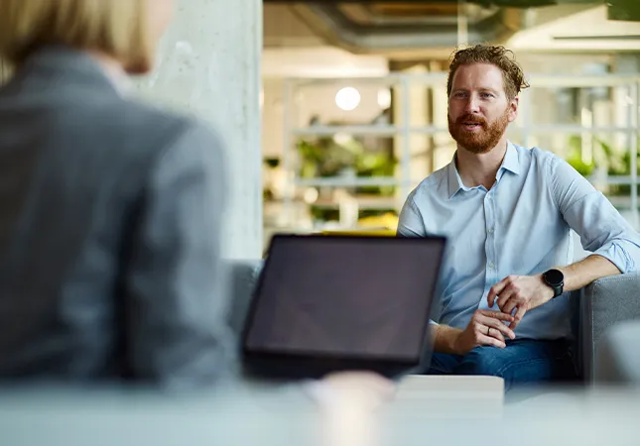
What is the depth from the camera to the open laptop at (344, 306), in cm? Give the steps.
Opposite edges: (248, 310), (431, 309)
Physical span parallel to the image plane ≈ 24.0 cm
Span in the image = √((431 - 248)² + (310 - 309)²) = 183 px
Focal length ≈ 1550 px
Depth = focal length × physical span / span in the image = 1550 × 24.0 / 183 = 203.3 cm
